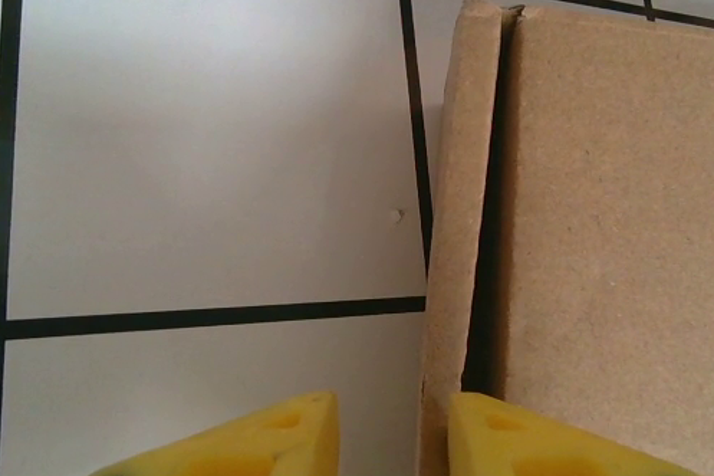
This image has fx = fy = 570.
**Question:** what sideways move puts the gripper in line with the cardboard seen at x=655, y=235?
1. right: 6 cm
2. left: 6 cm
**Answer:** 1

**Question:** Robot, how far forward along the tool axis is the cardboard seen at x=655, y=235 from your fingertips?
1. 4 cm
2. 6 cm
**Answer:** 1

